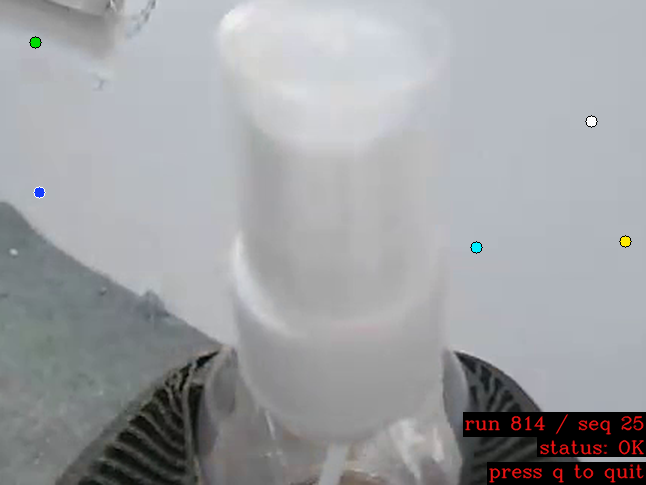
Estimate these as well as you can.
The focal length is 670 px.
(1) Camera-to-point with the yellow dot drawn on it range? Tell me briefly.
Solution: 19.3 inches, roughly.
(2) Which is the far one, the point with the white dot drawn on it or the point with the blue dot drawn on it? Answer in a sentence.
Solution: The point with the blue dot drawn on it, by depth.
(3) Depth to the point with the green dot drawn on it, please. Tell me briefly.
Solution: Estimated at 33.0 inches.
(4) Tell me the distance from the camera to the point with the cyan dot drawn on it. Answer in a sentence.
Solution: The depth is 22.0 inches.
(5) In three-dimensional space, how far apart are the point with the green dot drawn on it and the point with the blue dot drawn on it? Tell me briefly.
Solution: approx 7.2 inches
